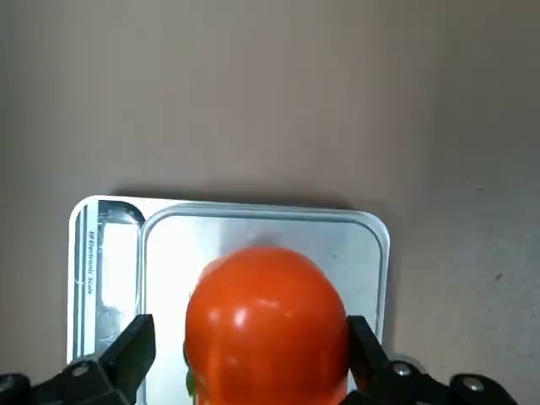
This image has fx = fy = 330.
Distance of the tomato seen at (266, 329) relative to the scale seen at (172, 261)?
9.7 cm
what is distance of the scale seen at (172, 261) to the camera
19.5 cm
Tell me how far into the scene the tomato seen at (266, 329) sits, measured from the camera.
11.7 cm
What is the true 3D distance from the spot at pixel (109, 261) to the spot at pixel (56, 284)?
5.5 cm
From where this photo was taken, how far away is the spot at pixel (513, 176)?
22.2 cm
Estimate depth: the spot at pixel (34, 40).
21.7 cm
